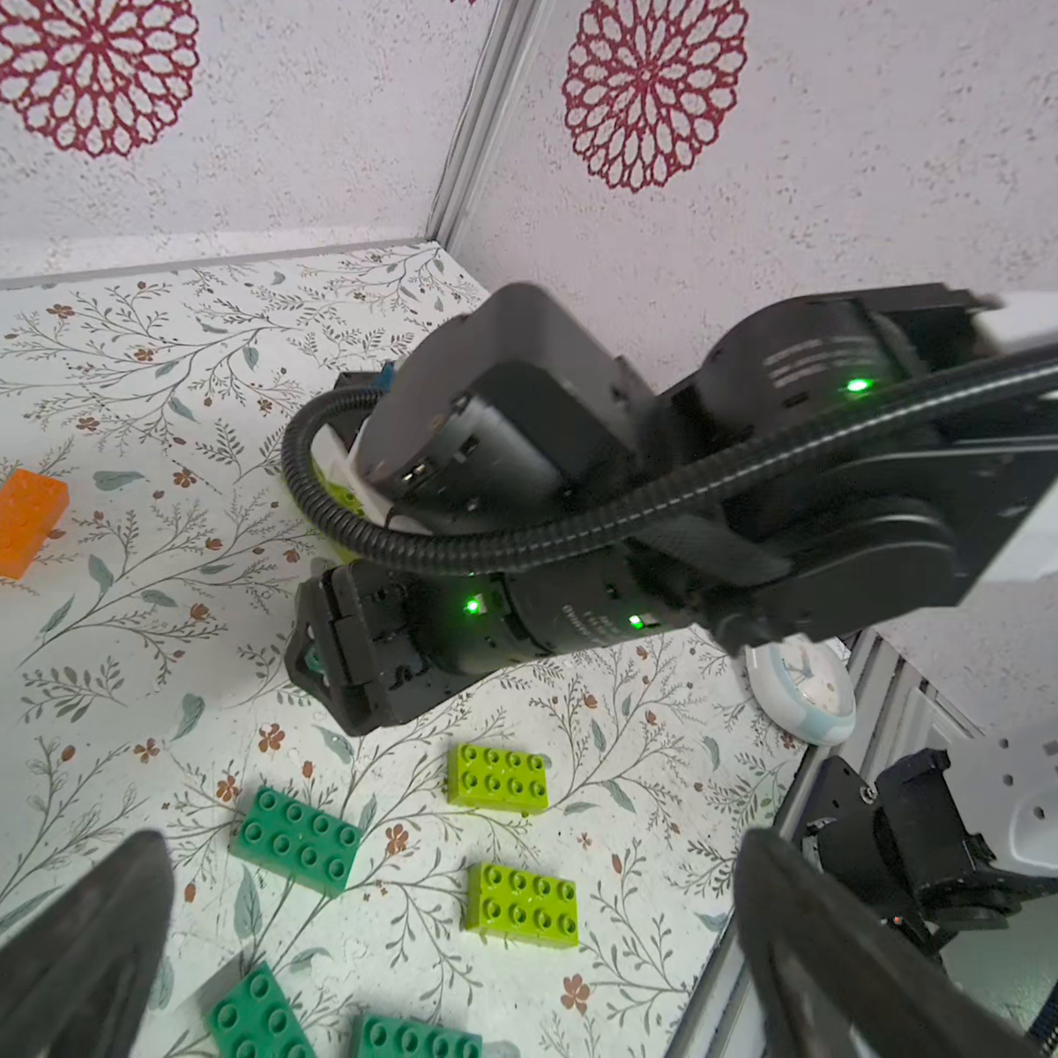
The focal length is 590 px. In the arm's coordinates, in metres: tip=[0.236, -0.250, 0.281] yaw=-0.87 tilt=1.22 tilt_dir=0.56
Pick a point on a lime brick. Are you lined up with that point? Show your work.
Lime brick: at (522, 902)
Where the gripper would land, going straight down: (265, 1003)
Offset right in the picture ≈ 0.136 m
Offset up in the picture ≈ 0.048 m
Picture right, in the arm's axes = (cos(yaw), sin(yaw)) = (cos(-0.87), sin(-0.87)) = (0.645, -0.764)
Picture up, in the arm's axes = (-sin(yaw), cos(yaw)) = (0.764, 0.645)
Move = offset right × picture right + offset up × picture up = 0.136 × (0.645, -0.764) + 0.048 × (0.764, 0.645) = (0.124, -0.073) m
Goal = tip + move = (0.236, -0.250) + (0.124, -0.073) = (0.360, -0.323) m
Length of the move = √(0.124² + (-0.073)²) = 0.144 m
Lined up (within 0.02 m)? 0.144 ≥ 0.02, so no
